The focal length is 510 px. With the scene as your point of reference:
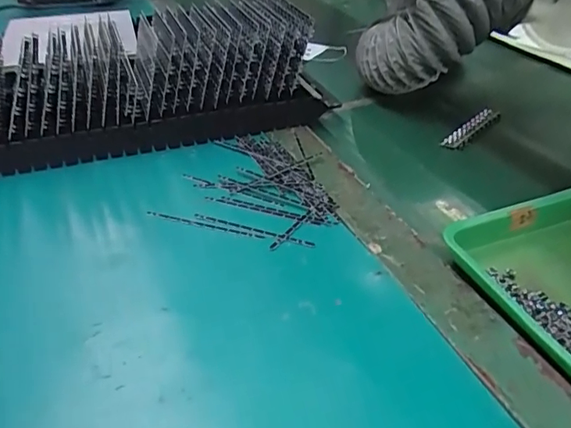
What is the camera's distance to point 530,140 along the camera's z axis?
0.695 metres

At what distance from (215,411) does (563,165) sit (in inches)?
24.33

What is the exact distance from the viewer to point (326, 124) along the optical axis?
0.597m

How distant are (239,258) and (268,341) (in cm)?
8.4

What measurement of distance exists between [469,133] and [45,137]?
17.86 inches

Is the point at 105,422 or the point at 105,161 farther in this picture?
the point at 105,161

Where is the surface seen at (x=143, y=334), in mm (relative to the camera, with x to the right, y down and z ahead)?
(-96, 81, 339)

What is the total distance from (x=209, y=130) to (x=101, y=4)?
57.0cm

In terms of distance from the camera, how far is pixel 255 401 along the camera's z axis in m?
0.302

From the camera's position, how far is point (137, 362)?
319 millimetres

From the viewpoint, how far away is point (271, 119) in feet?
1.835

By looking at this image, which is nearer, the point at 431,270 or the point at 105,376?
the point at 105,376

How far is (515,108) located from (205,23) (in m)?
0.406

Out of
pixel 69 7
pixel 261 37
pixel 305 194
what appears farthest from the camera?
pixel 69 7

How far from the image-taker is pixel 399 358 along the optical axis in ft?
1.080

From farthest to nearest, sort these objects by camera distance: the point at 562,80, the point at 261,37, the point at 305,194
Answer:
the point at 562,80 → the point at 261,37 → the point at 305,194

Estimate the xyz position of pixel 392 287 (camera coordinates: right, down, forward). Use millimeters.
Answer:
(78, 54, 381)

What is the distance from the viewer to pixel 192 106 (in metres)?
0.554

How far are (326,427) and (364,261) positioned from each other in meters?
0.143

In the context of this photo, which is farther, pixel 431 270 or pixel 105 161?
pixel 105 161

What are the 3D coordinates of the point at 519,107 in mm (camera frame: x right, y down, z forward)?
(295, -135, 672)

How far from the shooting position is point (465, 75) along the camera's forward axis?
2.394 feet

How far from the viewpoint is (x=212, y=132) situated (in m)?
0.539
